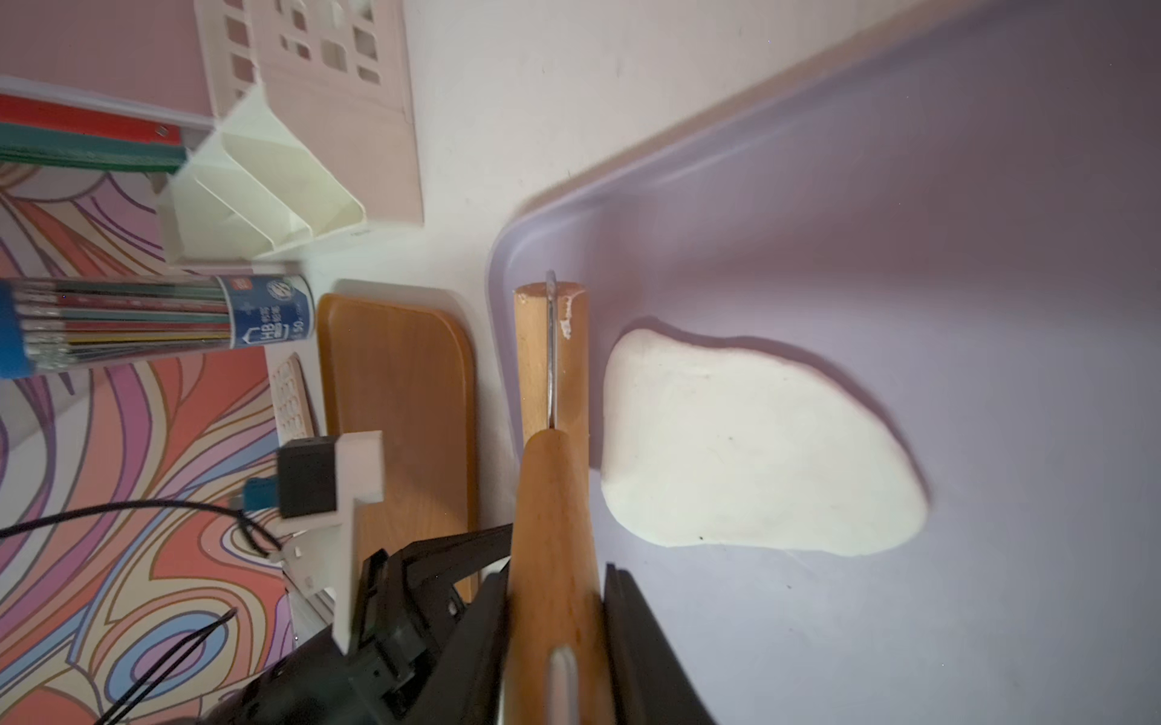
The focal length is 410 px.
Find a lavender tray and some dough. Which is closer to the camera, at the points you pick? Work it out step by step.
Lavender tray: at (942, 251), depth: about 12.8 cm
Dough: at (753, 452), depth: about 17.2 cm
Depths: 12.8 < 17.2
Closer: lavender tray
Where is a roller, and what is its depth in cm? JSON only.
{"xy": [534, 376], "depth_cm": 15.8}
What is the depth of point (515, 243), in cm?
23.5
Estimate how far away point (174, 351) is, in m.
0.348
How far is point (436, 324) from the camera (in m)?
0.293
